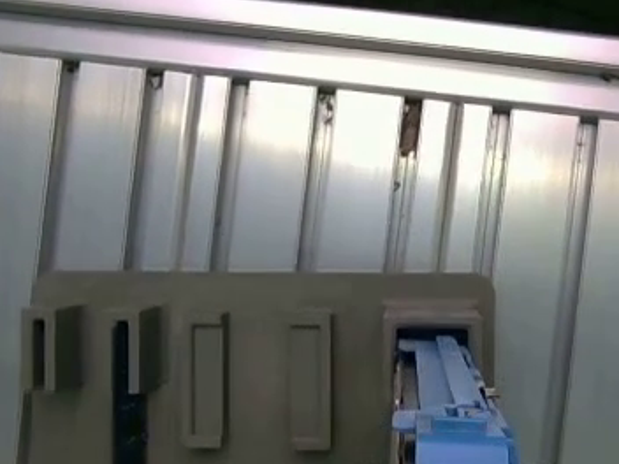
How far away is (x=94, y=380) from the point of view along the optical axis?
1.076ft

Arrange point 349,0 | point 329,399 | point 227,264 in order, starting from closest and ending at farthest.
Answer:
point 329,399 → point 227,264 → point 349,0

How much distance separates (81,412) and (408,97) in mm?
205

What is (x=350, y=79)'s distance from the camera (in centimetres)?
31.9

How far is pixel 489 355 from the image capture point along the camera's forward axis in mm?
303

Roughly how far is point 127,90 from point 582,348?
0.240 m

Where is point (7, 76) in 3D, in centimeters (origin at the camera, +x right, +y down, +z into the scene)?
(-13.9, -7.2, 34.3)

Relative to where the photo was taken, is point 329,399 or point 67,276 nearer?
point 329,399

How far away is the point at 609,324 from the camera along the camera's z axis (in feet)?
0.988

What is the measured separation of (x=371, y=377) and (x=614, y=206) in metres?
0.133

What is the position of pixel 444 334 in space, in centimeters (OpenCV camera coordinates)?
(5.2, 4.0, 26.6)

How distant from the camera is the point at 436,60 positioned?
31.5cm

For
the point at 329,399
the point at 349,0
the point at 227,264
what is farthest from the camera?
the point at 349,0

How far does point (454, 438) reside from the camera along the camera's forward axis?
134mm

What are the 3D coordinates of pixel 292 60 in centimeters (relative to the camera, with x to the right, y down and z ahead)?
(-0.7, -7.9, 32.4)

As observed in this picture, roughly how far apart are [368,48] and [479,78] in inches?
2.07

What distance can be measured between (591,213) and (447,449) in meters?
0.205

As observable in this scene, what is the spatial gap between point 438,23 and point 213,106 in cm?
10.9

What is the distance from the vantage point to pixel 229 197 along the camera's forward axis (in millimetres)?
331

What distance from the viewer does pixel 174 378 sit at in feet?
1.057

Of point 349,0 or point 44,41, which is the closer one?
point 44,41

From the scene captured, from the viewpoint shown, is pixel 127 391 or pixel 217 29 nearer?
pixel 127 391

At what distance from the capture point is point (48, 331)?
1.009 ft
